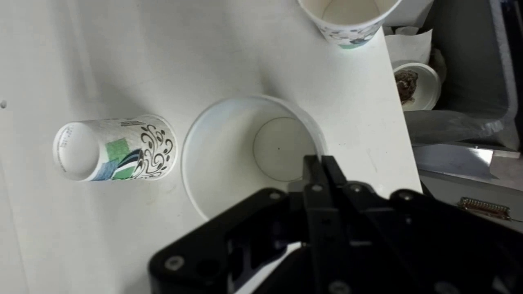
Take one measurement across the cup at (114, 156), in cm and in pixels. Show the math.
Physical size ≈ 6.5 cm
Opposite edges: (114, 118), (115, 179)
Size in the image = √((115 - 114)² + (179 - 118)²) = 61 px
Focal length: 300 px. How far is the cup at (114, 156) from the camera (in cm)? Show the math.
Depth = focal length · physical size / size in the image = 300 · 6.5 / 61 = 32.0 cm
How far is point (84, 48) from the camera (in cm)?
42.5
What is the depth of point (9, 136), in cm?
47.0
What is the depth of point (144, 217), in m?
0.412
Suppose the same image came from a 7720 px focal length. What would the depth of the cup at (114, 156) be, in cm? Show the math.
Depth = focal length · physical size / size in the image = 7720 · 6.5 / 61 = 822.6 cm
